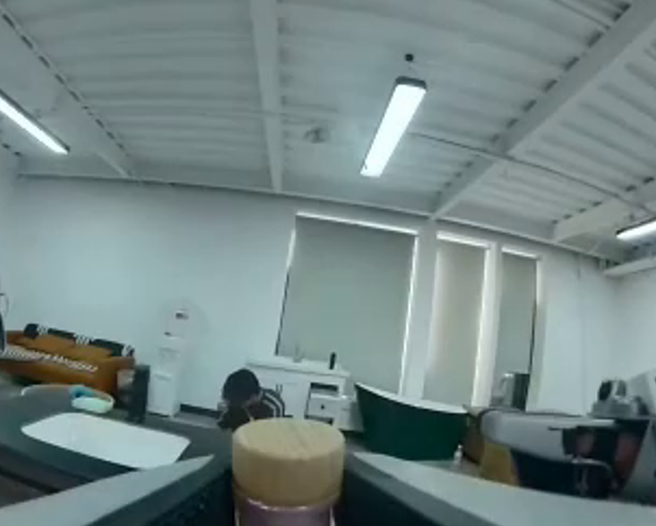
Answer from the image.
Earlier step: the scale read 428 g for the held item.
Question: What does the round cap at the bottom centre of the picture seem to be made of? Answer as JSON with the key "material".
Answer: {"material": "wood"}

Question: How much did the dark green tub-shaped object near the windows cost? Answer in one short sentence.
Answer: I can't tell its price from the photo.

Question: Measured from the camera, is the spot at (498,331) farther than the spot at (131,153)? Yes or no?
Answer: Yes.

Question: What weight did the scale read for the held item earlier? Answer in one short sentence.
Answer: The scale read 428 g.

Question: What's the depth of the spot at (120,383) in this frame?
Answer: About 284cm.

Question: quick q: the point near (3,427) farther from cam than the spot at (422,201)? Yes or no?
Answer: No.

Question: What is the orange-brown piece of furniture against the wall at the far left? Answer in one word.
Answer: Sofa

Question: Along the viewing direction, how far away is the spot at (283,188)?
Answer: Roughly 385cm from the viewpoint.

